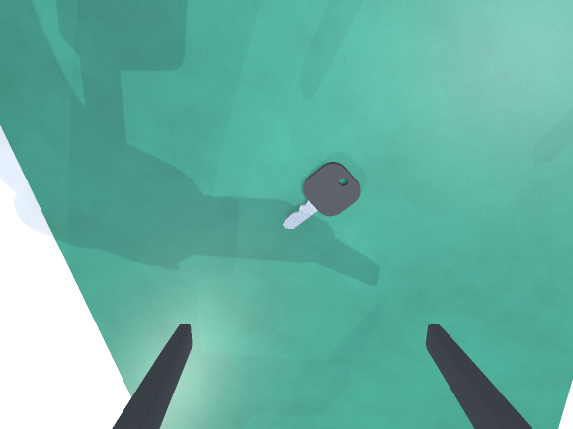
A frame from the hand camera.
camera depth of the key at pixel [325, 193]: 0.164 meters
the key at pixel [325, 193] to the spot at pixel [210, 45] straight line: 0.079 meters
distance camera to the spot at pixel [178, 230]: 0.187 meters
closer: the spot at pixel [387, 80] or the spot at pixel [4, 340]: The spot at pixel [387, 80]
